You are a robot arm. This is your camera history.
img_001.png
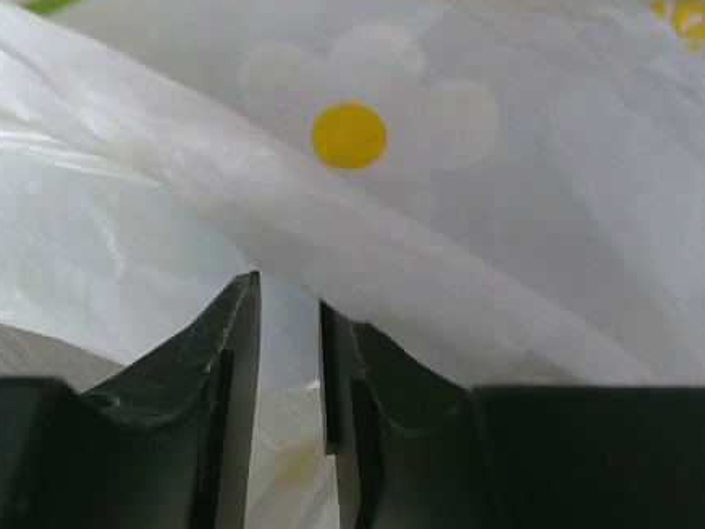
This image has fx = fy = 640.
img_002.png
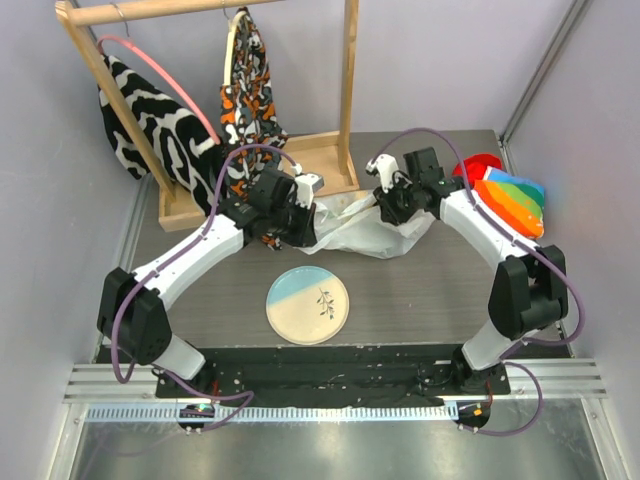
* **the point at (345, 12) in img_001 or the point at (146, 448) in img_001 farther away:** The point at (345, 12) in img_001
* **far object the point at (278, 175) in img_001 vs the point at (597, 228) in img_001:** The point at (597, 228) in img_001
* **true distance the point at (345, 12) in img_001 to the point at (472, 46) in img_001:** 34 millimetres
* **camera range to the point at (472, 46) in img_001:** 151 millimetres
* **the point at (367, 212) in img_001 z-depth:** 123 millimetres
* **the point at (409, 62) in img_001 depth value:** 142 millimetres
